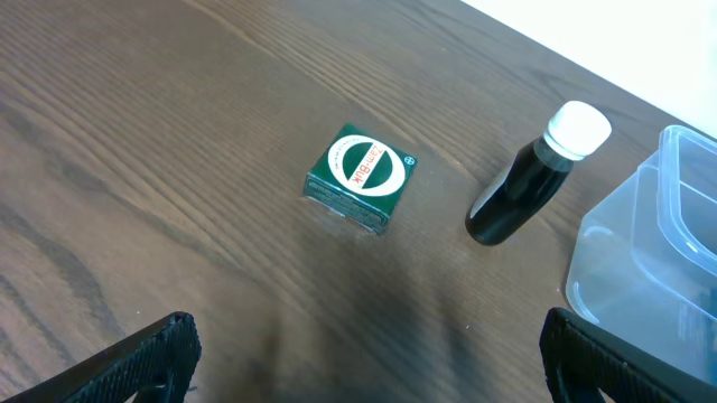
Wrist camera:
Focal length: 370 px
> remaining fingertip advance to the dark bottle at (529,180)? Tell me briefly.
About 14.2 cm along the axis.
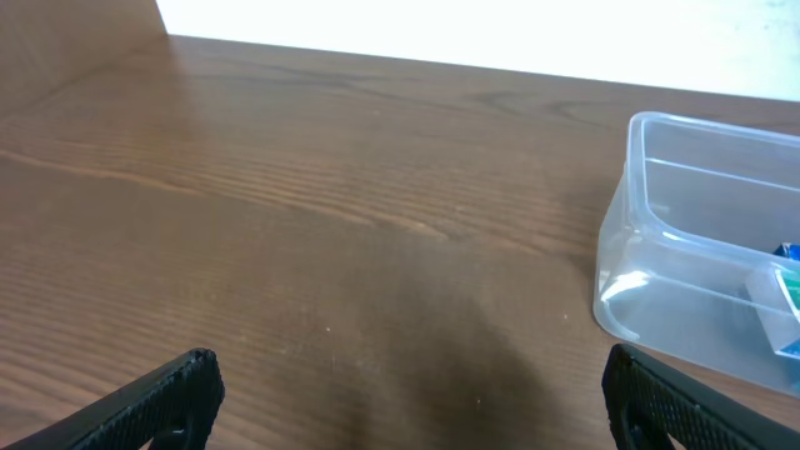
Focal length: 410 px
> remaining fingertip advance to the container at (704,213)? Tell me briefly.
About 20.9 cm along the axis.
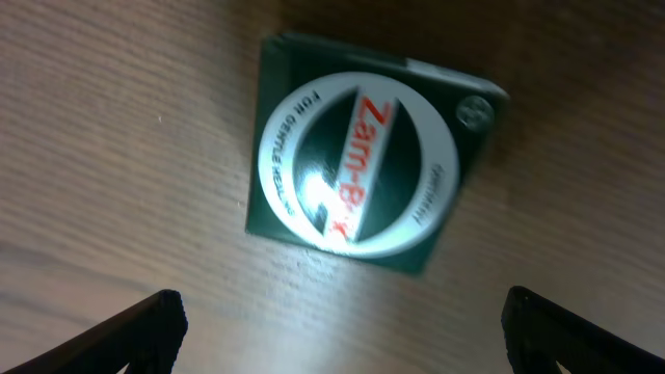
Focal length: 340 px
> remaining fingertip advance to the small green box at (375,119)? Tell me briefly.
About 1.6 cm along the axis.
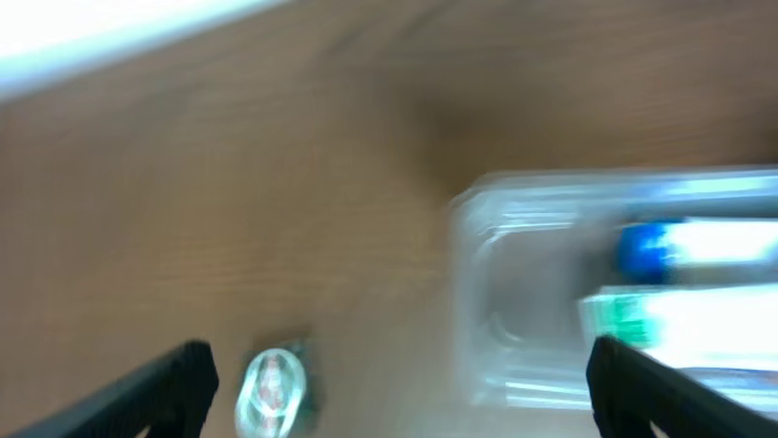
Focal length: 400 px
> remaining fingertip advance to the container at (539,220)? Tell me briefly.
About 23.2 cm along the axis.
